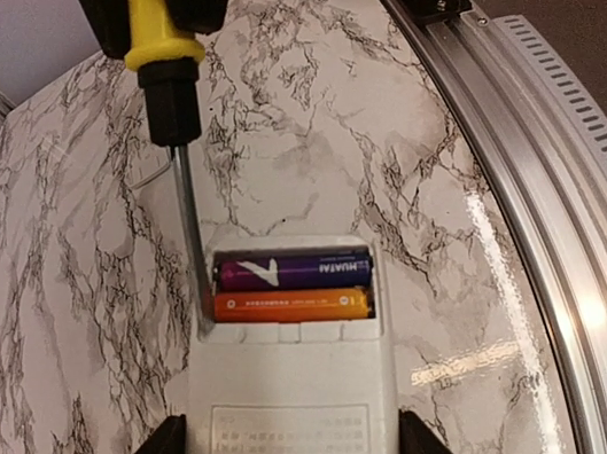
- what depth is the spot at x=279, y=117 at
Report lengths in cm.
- 35.6 cm.
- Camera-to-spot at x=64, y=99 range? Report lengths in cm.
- 52.7 cm.
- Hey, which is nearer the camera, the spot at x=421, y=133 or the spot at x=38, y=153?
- The spot at x=421, y=133.
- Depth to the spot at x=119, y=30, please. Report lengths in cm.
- 7.5 cm.
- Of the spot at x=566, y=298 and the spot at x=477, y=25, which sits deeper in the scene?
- The spot at x=477, y=25.
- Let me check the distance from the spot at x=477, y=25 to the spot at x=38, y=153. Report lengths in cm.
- 60.6 cm.
